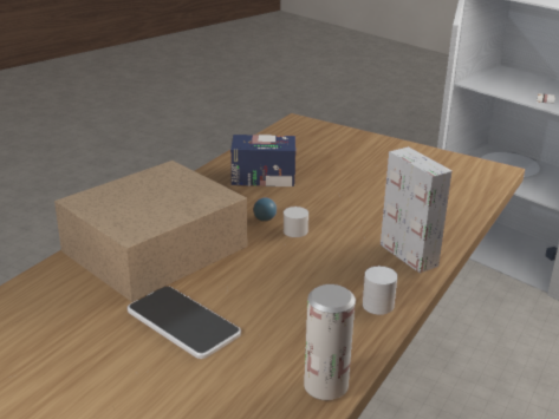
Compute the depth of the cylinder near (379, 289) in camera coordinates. ~100.8 centimeters
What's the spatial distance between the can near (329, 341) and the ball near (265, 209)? ~43.1 centimeters
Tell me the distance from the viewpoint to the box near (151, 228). ~105.2 centimeters
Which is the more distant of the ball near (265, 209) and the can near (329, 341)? the ball
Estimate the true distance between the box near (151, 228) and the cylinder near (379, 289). ~32.8 centimeters
